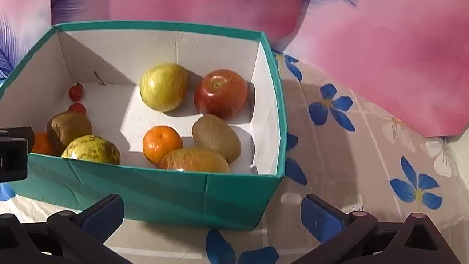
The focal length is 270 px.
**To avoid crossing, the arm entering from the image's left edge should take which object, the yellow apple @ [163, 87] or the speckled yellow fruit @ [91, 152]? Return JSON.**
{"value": "the speckled yellow fruit"}

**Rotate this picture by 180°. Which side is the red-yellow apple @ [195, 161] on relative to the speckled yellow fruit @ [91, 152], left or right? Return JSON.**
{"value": "left"}

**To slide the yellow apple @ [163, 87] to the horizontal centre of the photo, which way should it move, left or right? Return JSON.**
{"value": "right"}

